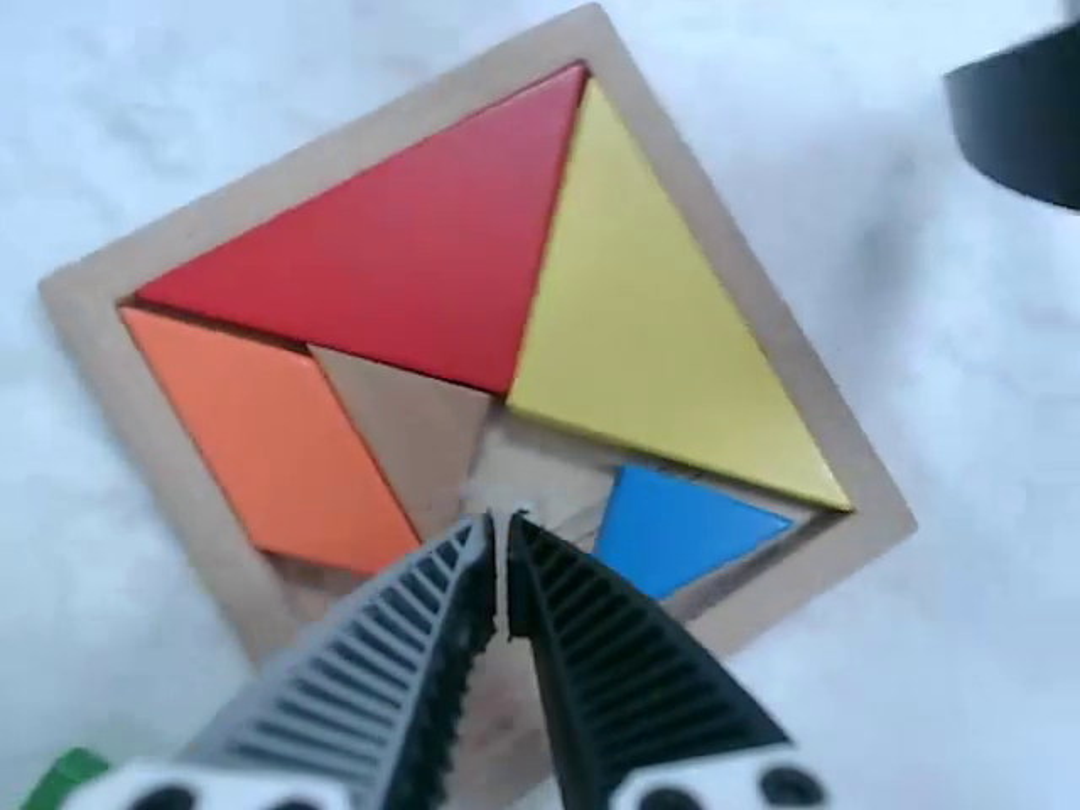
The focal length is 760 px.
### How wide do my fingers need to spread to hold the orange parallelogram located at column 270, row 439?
Just about 2.6 cm.

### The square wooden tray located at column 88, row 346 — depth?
Estimated at 13.8 cm.

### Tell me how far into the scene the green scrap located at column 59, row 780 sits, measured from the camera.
It's roughly 12.6 cm from the lens.

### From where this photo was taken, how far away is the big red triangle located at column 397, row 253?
14.3 cm, roughly.

